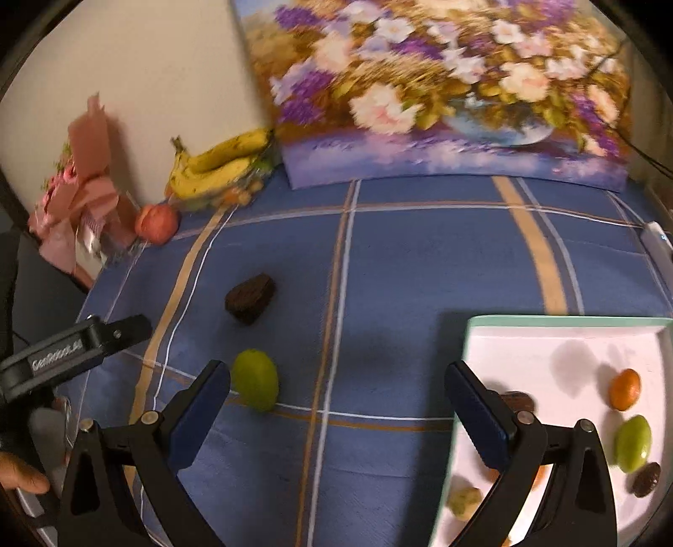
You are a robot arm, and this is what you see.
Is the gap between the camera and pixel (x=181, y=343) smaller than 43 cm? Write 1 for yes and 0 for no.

1

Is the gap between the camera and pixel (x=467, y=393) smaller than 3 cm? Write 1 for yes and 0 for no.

0

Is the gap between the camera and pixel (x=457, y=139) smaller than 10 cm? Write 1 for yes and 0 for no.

0

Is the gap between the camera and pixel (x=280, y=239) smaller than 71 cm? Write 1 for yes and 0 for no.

1

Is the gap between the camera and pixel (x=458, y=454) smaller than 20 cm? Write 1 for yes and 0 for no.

1

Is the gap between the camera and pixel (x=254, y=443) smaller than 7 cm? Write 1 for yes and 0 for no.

0

